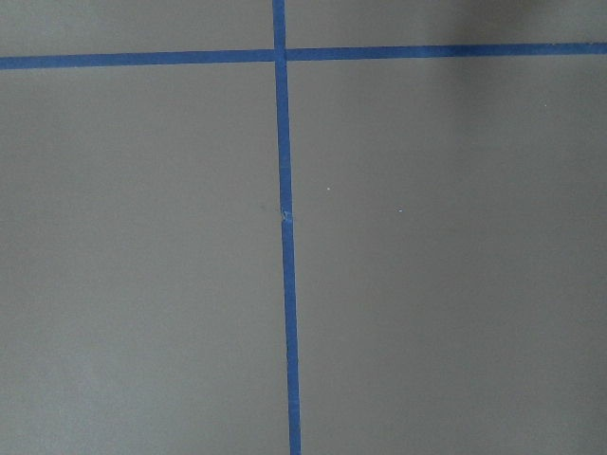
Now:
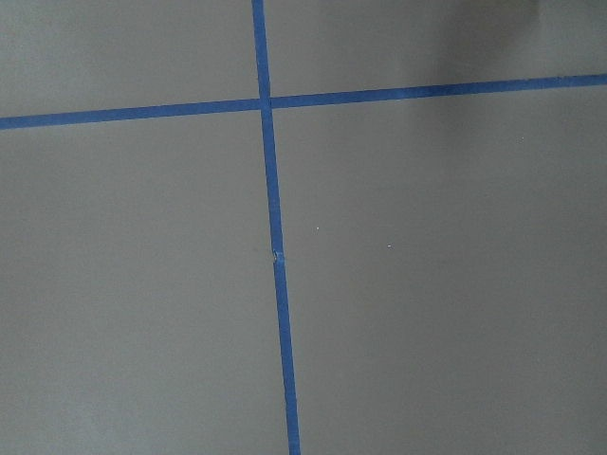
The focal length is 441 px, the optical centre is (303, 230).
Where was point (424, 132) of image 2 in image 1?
[443, 94]
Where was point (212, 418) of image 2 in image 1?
[214, 374]
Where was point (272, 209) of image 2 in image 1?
[282, 167]
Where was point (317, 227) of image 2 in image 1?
[327, 188]
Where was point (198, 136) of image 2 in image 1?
[209, 87]
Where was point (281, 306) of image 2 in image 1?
[287, 266]
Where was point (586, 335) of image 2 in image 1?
[591, 309]
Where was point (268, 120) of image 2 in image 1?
[283, 73]
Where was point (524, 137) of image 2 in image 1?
[545, 105]
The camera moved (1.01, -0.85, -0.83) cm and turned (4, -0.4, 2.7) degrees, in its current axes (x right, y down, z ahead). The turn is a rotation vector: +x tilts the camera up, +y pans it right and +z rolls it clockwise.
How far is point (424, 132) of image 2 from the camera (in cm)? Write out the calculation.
Match in image 1: (443, 94)
Lens distortion: small
With the camera's turn undone = (443, 94) rotated by (-4, 0.4, -2.7) degrees = (438, 120)
Parallax in x = 438 − 424 = 14 px
Pixels from centre = 438 − 303 = 135 px
Depth = (focal length × move right − pixels from centre × move ahead) / parallax = (441 × 1.01 − 135 × (-0.83)) / 14 = (445.41 − (-112.05)) / 14 = 557.46 / 14 = 39.8 cm
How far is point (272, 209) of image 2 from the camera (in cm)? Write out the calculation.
Match in image 1: (282, 167)
Lens distortion: small
With the camera's turn undone = (282, 167) rotated by (-4, 0.4, -2.7) degrees = (283, 199)
Parallax in x = 283 − 272 = 11 px
Pixels from centre = 283 − 303 = -20 px
Depth = (focal length × move right − pixels from centre × move ahead) / parallax = (441 × 1.01 − (-20) × (-0.83)) / 11 = (445.41 − 16.6) / 11 = 428.81 / 11 = 39.0 cm
